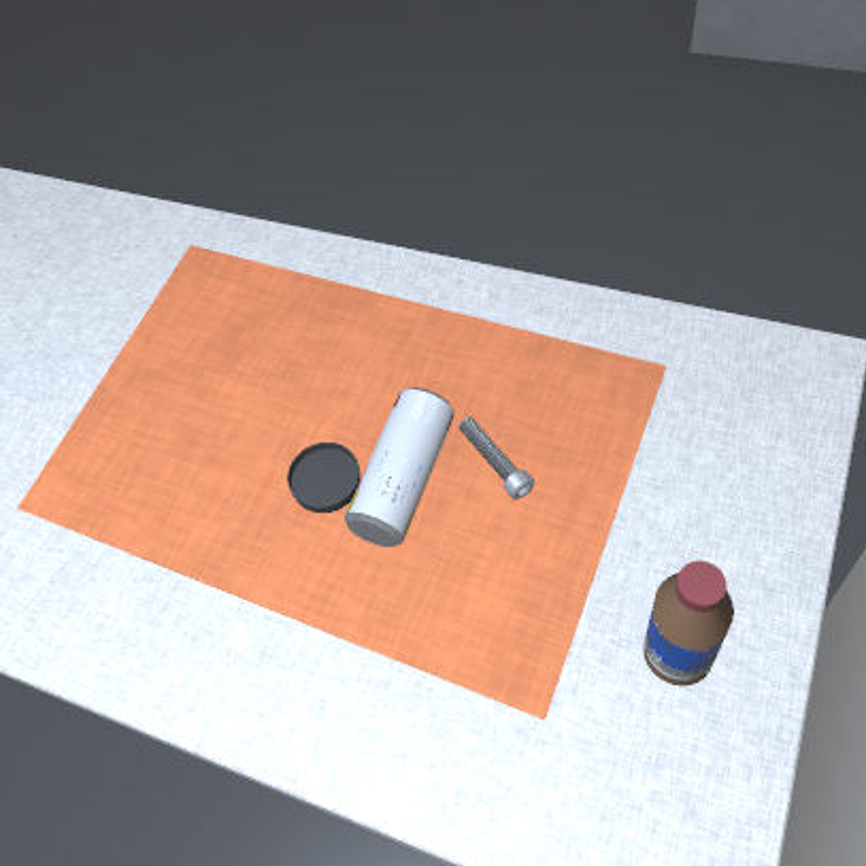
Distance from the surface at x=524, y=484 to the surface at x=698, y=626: 8.2 inches
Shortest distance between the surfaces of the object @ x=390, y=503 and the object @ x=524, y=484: 0.3 inches
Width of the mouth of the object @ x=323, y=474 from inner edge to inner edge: 2.5 inches
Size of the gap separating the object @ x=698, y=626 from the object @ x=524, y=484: 5.8 inches
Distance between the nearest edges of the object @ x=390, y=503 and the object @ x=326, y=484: 0.4 inches
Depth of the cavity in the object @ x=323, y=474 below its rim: 0.4 inches
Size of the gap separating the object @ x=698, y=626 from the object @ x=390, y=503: 7.9 inches
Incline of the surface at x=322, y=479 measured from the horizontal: 0 degrees
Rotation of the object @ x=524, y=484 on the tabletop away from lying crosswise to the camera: 55 degrees
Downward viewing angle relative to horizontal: 59 degrees
